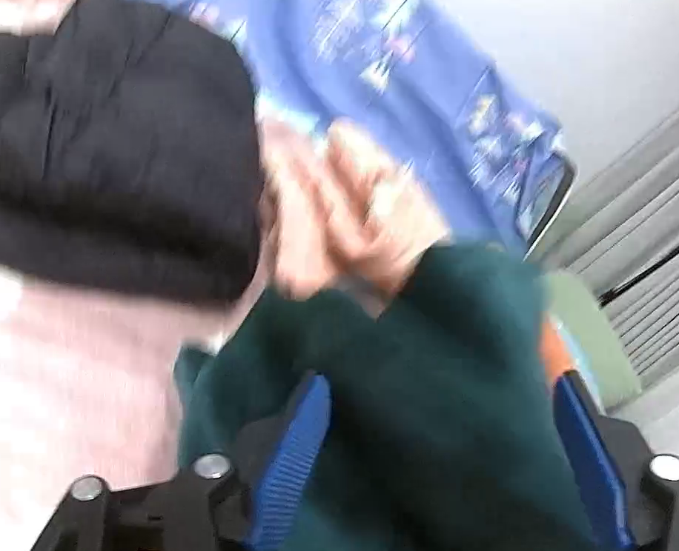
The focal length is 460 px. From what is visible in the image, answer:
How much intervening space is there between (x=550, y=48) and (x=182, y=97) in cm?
146.1

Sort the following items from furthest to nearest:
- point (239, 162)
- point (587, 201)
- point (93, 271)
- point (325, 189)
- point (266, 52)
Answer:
1. point (587, 201)
2. point (266, 52)
3. point (325, 189)
4. point (239, 162)
5. point (93, 271)

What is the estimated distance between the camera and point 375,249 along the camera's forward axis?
37.9 centimetres

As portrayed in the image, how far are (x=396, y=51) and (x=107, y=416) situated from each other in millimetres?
1126

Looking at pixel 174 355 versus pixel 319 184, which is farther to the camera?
pixel 319 184

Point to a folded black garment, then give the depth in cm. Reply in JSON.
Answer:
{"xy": [98, 146], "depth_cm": 23.3}

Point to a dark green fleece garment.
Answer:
(439, 442)

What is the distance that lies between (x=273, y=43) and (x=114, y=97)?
2.738 feet

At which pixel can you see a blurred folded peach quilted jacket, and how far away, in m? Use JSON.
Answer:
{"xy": [356, 211], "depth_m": 0.415}

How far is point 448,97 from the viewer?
3.938 feet

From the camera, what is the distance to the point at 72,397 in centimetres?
21.7

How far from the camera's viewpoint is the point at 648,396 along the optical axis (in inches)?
47.84

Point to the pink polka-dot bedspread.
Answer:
[16,419]

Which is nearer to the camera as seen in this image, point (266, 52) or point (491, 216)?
point (266, 52)

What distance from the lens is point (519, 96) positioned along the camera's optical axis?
1294mm

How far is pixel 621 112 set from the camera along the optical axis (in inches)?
60.12

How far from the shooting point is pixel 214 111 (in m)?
0.330

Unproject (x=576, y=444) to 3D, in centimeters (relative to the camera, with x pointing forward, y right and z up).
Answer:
(8.9, 5.2, -4.0)

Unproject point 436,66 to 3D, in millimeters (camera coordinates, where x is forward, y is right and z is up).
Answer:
(1151, 248, 579)

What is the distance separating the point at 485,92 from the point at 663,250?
2.923 feet

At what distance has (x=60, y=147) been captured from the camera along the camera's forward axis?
219 millimetres
